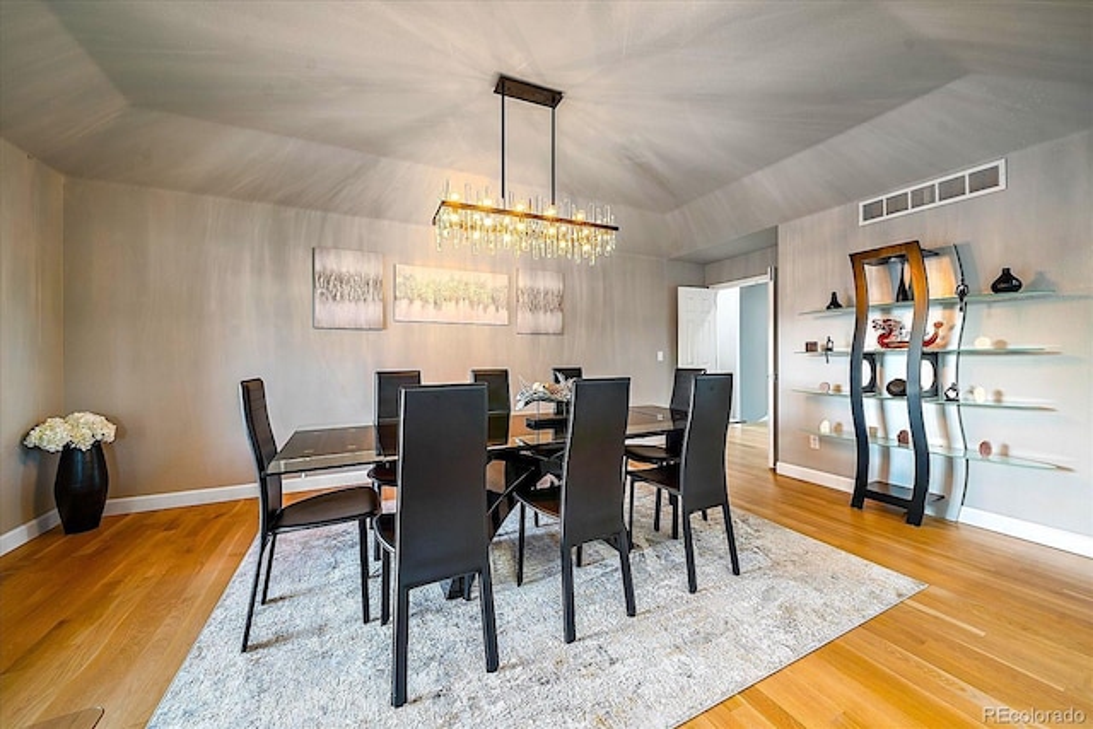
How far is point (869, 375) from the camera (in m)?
3.627
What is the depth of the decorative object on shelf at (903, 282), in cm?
340.7
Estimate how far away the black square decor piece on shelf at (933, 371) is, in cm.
329.7
